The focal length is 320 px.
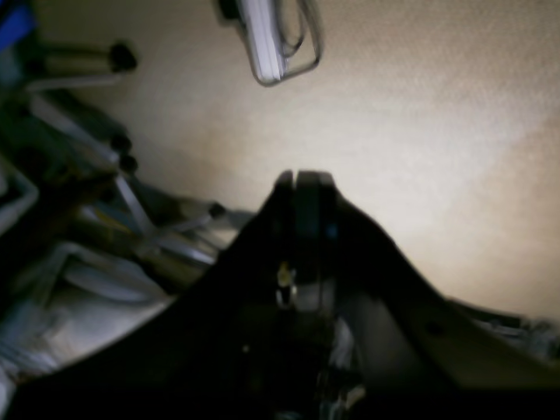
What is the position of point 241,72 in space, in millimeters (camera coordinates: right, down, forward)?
(-97, -357, 847)

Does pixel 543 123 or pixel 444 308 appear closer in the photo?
pixel 444 308

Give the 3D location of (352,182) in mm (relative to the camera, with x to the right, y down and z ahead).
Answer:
(230, -86, 1000)

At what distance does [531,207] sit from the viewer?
0.829m

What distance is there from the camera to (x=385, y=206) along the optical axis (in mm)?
1028

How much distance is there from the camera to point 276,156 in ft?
3.357

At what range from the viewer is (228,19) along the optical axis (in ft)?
2.483

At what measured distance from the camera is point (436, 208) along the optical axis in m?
0.956

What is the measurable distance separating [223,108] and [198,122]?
0.402 feet

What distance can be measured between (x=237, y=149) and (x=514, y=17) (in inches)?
30.81

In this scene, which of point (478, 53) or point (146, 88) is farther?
point (146, 88)

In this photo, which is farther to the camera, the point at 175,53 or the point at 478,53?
the point at 175,53

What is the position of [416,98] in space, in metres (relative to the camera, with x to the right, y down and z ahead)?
(0.322, -0.264, 0.724)

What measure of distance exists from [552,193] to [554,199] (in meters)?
0.027

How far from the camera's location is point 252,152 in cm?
104.4

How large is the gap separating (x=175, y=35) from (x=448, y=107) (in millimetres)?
696

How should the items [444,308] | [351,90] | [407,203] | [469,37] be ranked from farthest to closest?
1. [407,203]
2. [351,90]
3. [469,37]
4. [444,308]

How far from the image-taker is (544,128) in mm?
665

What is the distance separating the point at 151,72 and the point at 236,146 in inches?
12.08

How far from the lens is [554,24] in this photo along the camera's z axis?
52.8cm

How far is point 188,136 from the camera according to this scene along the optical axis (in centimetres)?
109.2

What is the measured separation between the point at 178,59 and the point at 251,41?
9.30 inches

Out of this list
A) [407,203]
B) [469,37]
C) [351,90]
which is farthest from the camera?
[407,203]
